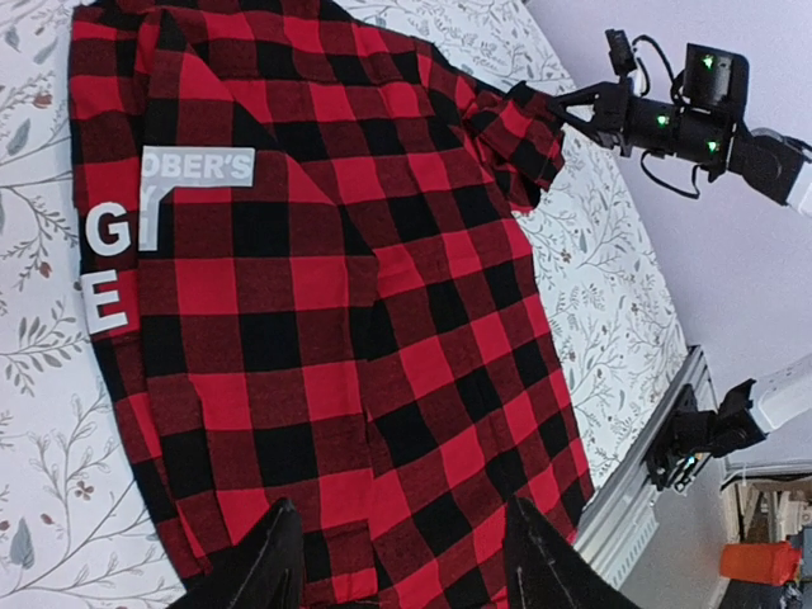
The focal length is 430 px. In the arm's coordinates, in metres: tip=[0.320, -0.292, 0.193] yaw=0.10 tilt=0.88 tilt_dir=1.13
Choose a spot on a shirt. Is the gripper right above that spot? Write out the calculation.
Shirt: pixel (320, 329)
Spot straight below the gripper: (247, 452)
Gap right in the picture ≈ 0.044 m
Gap up in the picture ≈ 0.082 m
Picture right, in the arm's axes = (cos(yaw), sin(yaw)) = (cos(0.10), sin(0.10)) = (0.995, 0.100)
Picture up, in the arm's axes = (-sin(yaw), cos(yaw)) = (-0.100, 0.995)
Move = gap right × picture right + gap up × picture up = 0.044 × (0.995, 0.100) + 0.082 × (-0.100, 0.995) = (0.036, 0.086) m
New position = tip + move = (0.320, -0.292) + (0.036, 0.086) = (0.356, -0.206) m
Distance to move = √(0.036² + 0.086²) = 0.093 m
Lined up (within 0.02 m)? 0.093 ≥ 0.02, so no
